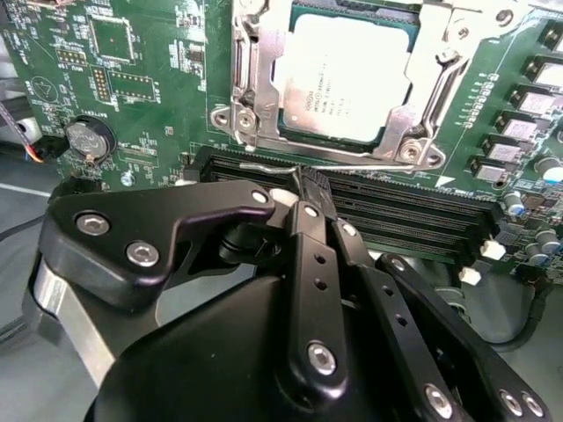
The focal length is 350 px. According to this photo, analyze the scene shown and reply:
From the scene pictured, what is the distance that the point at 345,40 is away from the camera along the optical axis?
117 mm

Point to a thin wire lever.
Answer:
(352, 166)

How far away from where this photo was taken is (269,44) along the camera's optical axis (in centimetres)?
12.3

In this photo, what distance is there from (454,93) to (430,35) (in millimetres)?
24

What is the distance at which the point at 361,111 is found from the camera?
13.3 centimetres

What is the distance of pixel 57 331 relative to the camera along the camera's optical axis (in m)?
0.075

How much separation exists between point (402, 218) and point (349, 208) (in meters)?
0.026

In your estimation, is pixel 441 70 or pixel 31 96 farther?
pixel 31 96

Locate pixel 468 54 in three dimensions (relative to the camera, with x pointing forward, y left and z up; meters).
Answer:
(0.116, -0.063, 0.052)

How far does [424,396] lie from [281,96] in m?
0.109

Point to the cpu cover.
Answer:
(251, 79)

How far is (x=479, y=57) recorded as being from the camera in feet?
0.393

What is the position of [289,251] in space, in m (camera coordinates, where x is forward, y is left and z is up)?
(0.100, -0.003, -0.012)

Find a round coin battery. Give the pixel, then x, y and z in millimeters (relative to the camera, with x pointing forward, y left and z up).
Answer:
(91, 139), at (166, 91, 34)

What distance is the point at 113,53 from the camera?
142mm

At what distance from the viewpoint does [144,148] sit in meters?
0.173

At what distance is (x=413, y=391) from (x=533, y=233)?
0.143 m

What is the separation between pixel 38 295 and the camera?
7.4 cm

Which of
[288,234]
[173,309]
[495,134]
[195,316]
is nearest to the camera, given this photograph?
[195,316]

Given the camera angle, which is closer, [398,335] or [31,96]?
[398,335]
